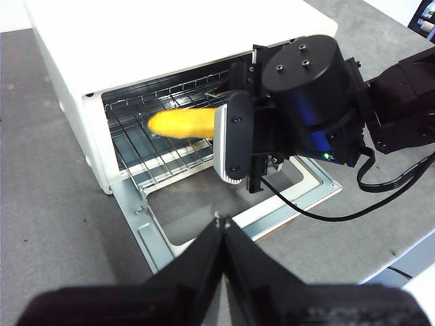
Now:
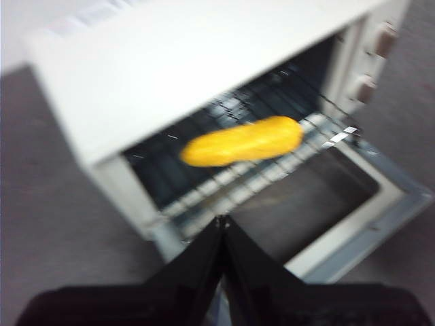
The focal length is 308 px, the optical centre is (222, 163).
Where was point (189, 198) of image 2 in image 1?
[150, 164]
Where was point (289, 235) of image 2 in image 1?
[228, 207]
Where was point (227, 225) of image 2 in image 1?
on the gripper
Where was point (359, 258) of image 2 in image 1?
[279, 222]
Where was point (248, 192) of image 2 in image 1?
[201, 166]
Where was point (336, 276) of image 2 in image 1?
[260, 233]
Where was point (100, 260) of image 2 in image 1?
[56, 208]
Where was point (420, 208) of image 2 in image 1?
[329, 193]
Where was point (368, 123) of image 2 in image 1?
hidden
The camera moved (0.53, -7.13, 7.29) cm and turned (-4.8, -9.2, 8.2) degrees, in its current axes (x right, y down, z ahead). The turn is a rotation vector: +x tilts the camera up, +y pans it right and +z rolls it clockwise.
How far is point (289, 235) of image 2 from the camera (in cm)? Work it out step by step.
Match in image 1: (228, 207)
Lens distortion: small
Corrected for the turn = (228, 207) rotated by (4.8, 9.2, -8.2) degrees = (282, 177)
Shift in y = 177 - 235 = -58 px
Pixels from centre = 177 - 163 = 14 px
Depth = (focal length × move down - pixels from centre × move ahead) / shift = (308 × (-7.13) - 14 × 7.29) / (-58) = (-2196.04 - 102.06) / (-58) = -2298.1 / (-58) = 39.6 cm
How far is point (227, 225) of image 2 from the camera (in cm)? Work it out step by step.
Match in image 1: it moves with the camera, so can't triangulate
Depth ≈ 11.8 cm
